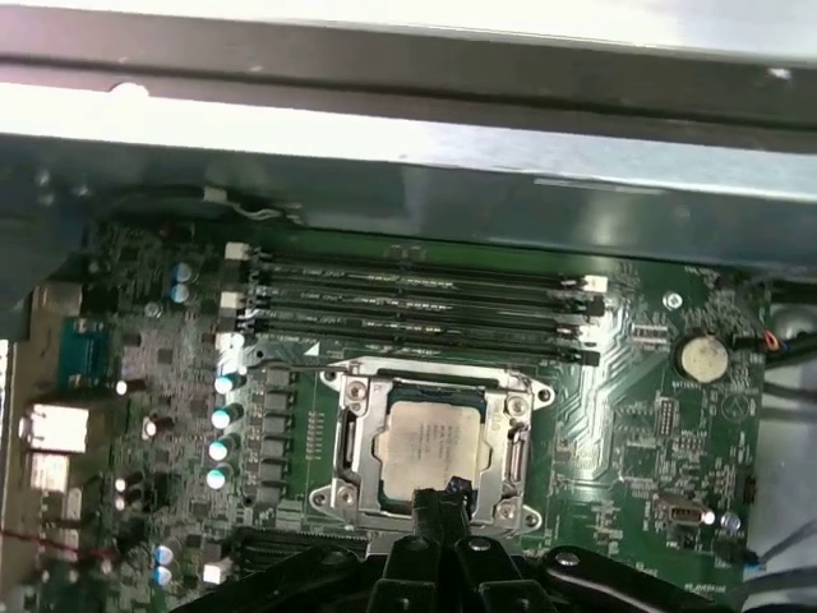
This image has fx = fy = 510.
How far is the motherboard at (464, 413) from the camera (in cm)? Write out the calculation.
True size ≈ 30.9 cm
Endpoints: (27, 418), (757, 411)
Size in pixels = √((757 − 27)² + (418 − 411)²) = 730 px
Distance = focal length × true size / size in pixels = 510 × 30.9 / 730 = 21.6 cm
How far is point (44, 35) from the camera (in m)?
0.074
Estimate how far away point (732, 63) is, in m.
0.071
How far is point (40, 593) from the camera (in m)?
0.208
